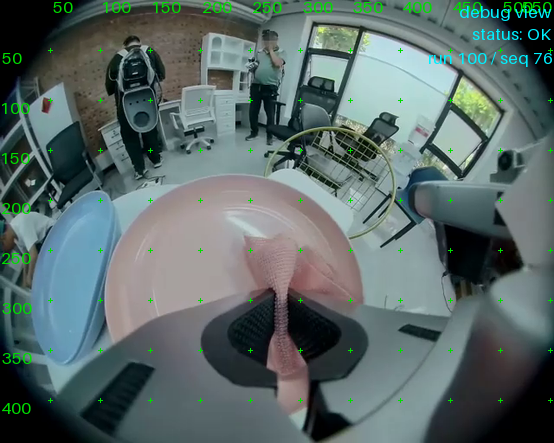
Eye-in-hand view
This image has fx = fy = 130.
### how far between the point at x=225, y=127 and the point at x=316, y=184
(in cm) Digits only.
228

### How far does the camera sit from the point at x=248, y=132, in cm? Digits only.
223

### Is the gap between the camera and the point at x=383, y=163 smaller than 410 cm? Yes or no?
Yes

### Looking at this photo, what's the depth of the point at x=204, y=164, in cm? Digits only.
138

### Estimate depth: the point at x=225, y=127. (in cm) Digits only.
193

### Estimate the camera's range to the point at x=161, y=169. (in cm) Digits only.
123

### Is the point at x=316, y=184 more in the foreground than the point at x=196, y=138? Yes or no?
Yes

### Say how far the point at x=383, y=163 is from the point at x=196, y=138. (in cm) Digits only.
290

